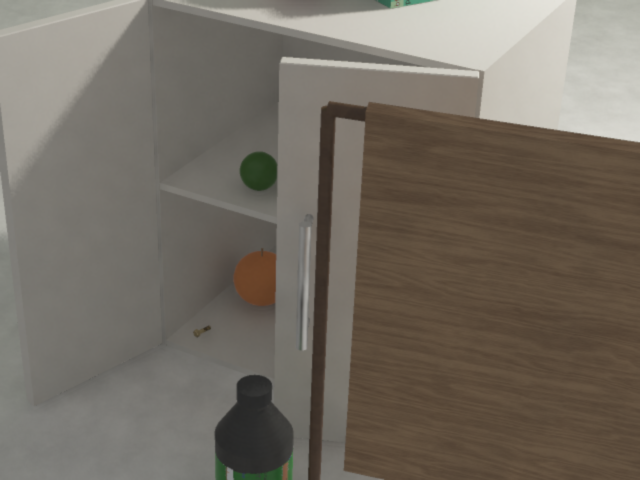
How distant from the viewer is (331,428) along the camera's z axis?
1179 mm

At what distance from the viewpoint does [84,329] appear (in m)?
1.228

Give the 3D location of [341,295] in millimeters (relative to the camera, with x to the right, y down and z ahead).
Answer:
(20, 51, 1099)

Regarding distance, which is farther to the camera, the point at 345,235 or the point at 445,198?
the point at 345,235

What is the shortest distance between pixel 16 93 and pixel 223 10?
7.95 inches

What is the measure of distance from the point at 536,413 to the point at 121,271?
512 mm

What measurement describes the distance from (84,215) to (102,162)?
56 millimetres

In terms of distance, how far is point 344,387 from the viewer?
1.152 m

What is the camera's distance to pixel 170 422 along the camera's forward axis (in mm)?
1208

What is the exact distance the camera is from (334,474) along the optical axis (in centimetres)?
114.9

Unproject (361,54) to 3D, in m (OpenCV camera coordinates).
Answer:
(0.047, -0.208, 1.334)

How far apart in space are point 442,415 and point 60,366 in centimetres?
47.4

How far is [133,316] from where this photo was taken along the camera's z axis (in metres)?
1.273

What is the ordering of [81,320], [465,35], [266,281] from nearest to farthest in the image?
[465,35]
[81,320]
[266,281]

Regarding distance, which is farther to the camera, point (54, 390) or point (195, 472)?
point (54, 390)

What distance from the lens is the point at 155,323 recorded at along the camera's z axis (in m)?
1.302

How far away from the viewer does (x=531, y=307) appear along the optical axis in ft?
2.793

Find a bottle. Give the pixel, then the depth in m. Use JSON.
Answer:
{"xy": [254, 436], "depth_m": 0.992}
